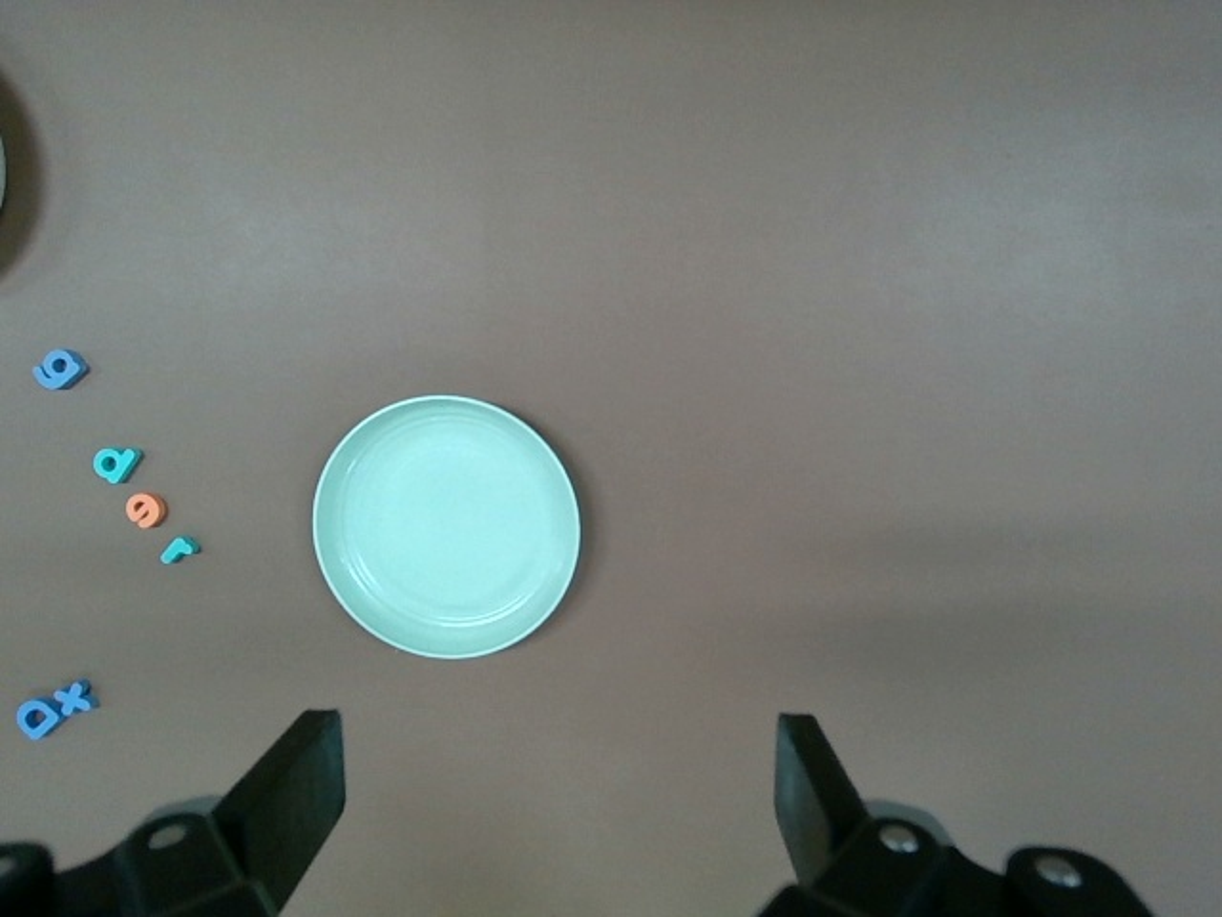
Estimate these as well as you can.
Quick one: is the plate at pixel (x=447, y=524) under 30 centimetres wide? yes
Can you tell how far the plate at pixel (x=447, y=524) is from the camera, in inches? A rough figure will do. 22
